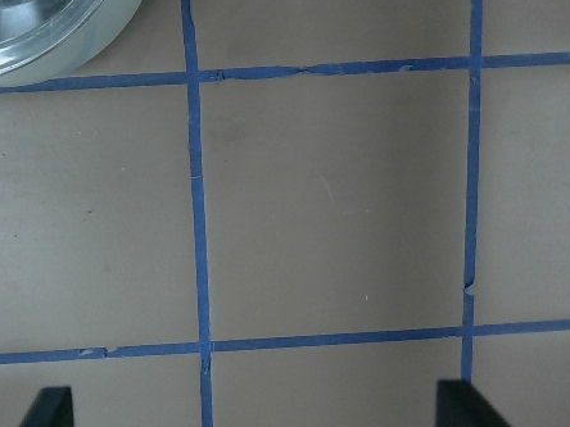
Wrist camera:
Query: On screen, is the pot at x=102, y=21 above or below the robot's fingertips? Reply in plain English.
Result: In the camera image, the pot at x=102, y=21 is above the robot's fingertips.
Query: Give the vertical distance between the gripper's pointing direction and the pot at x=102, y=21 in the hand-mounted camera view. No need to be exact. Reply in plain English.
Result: Looks like 0.14 meters up.
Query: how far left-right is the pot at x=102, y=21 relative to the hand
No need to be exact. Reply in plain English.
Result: Maybe 0.08 meters left.
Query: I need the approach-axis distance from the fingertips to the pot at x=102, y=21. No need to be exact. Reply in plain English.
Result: Looks like 0.25 meters.
